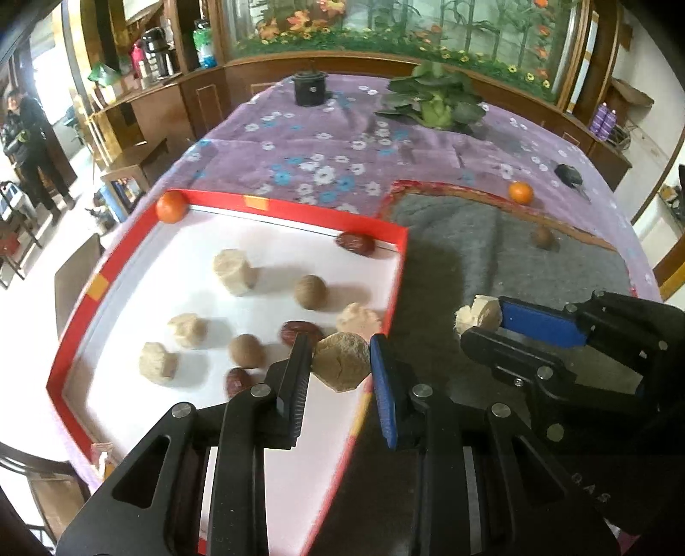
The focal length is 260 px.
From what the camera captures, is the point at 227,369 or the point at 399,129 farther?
the point at 399,129

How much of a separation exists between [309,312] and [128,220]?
0.27m

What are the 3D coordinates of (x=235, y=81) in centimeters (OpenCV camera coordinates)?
(-53.8, -102.5, 100.2)

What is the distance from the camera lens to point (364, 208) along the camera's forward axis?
0.835 ft

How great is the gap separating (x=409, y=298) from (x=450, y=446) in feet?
0.48

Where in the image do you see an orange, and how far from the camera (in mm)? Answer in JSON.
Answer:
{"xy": [171, 206], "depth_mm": 225}

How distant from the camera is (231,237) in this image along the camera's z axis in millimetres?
223

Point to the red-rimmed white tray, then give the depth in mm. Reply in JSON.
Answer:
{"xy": [300, 211], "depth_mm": 215}

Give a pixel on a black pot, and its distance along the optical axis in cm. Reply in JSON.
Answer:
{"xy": [311, 87], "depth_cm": 38.2}

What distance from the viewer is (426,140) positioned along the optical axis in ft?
1.12

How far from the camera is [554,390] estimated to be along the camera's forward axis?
65 millimetres

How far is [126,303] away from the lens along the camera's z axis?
182mm

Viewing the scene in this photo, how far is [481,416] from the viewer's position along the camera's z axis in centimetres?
6.7

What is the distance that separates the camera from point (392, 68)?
0.90m

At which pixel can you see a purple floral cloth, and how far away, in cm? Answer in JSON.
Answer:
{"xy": [326, 149], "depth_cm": 31.5}

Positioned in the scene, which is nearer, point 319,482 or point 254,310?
point 319,482

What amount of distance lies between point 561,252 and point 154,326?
0.42m

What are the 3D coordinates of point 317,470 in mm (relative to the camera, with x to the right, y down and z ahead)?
(-13, 112, 124)

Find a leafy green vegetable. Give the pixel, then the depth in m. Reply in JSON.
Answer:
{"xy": [433, 102], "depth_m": 0.324}

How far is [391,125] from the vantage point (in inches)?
14.35

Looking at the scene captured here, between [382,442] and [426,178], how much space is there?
268 millimetres
